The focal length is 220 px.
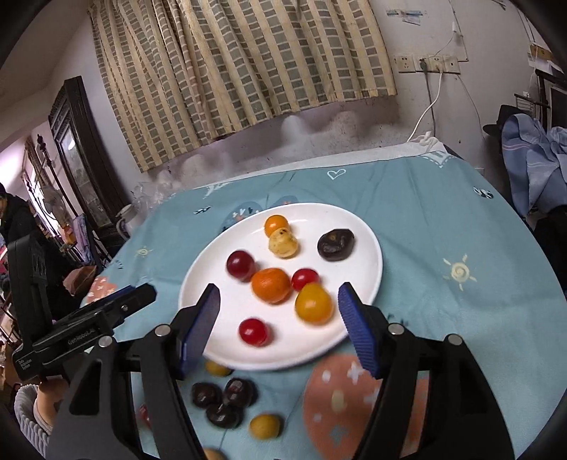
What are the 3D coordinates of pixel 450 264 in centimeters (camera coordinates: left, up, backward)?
(-19.0, -3.7, -18.7)

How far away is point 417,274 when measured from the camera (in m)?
0.201

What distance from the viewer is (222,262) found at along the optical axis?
0.325 meters

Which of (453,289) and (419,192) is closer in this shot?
(453,289)

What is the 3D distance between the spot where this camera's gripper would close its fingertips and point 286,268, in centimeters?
15.4

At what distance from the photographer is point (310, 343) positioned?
0.607 ft

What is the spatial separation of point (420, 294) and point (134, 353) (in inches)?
9.25

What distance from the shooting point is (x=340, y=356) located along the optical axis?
0.172 metres

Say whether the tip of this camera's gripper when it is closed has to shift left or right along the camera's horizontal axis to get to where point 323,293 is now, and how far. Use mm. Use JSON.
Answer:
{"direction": "right", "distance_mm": 39}

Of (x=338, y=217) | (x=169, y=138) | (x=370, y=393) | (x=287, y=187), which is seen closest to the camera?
(x=370, y=393)

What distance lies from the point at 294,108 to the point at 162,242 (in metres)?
0.710

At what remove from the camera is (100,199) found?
117.2 centimetres

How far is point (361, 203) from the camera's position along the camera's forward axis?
0.337 metres

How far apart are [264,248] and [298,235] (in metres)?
0.054

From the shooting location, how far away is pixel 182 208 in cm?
58.2

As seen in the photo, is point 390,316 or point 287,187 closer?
point 390,316

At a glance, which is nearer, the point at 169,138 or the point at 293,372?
the point at 293,372

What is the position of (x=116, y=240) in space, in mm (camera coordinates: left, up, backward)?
(1350, -80, -1415)

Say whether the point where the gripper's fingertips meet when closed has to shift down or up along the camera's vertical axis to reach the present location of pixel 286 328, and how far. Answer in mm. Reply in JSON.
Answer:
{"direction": "down", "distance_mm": 66}

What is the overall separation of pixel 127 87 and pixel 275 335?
136.5 cm

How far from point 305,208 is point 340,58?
0.654m

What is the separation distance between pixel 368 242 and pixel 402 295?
0.247 ft

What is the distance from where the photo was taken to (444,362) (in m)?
0.051

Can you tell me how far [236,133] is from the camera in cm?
100.5

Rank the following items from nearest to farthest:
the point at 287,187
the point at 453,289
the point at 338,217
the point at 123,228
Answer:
the point at 453,289 → the point at 338,217 → the point at 287,187 → the point at 123,228

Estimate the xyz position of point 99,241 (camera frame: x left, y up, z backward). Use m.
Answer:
(1.706, -0.095, -1.520)

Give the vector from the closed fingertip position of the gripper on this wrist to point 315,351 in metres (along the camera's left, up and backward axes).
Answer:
(-0.027, -0.060, -0.026)
